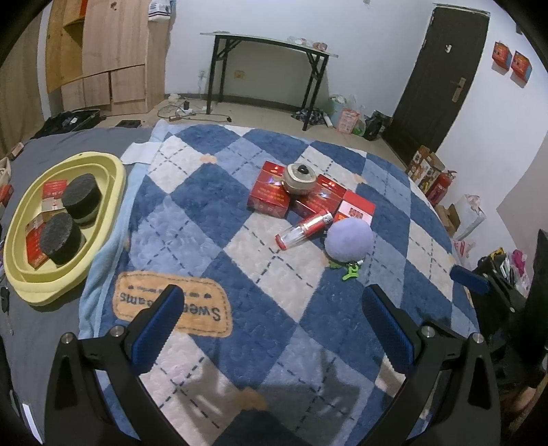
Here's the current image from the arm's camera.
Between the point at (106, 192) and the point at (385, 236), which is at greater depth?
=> the point at (385, 236)
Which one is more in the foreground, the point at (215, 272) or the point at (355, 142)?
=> the point at (215, 272)
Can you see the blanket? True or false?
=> true
